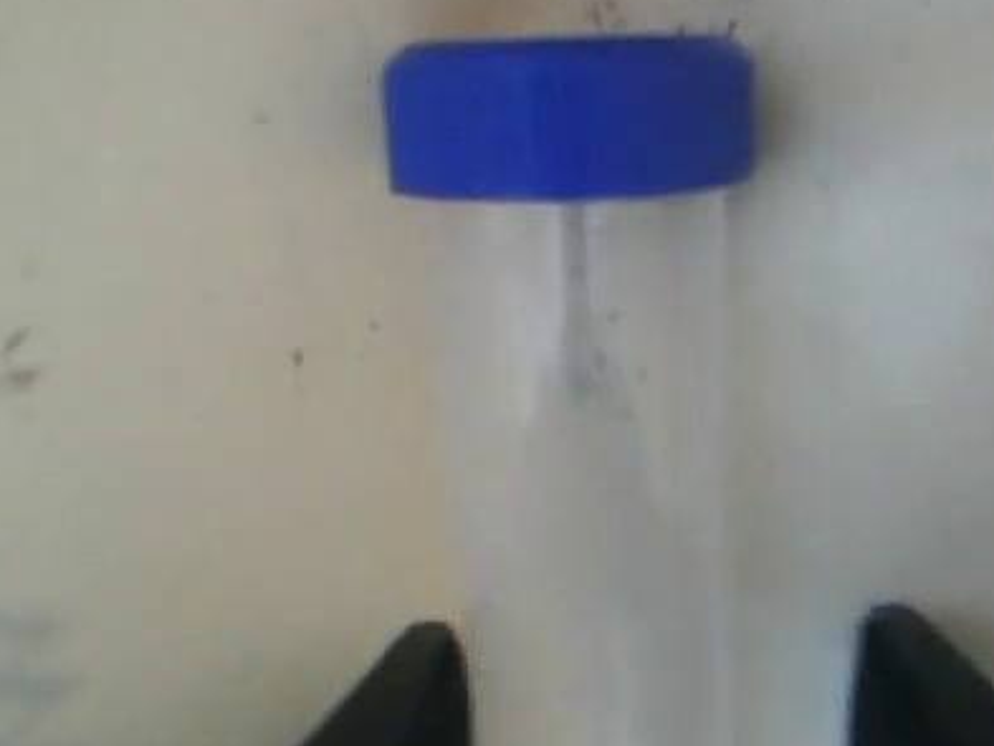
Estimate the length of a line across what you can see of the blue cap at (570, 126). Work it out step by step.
Real size ≈ 1.2 cm
Edge pixels: (568, 40), (573, 202)
Size in the image = √((573 − 568)² + (202 − 40)²) = 162 px
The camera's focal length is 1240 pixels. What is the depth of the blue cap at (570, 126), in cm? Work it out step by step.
Depth = focal length × real size ÷ size in the image = 1240 × 1.2 ÷ 162 = 9.2 cm
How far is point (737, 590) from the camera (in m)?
0.12
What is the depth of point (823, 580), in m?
0.12
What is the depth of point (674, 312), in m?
0.11
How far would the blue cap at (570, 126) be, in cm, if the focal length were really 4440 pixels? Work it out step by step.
Depth = focal length × real size ÷ size in the image = 4440 × 1.2 ÷ 162 = 32.9 cm
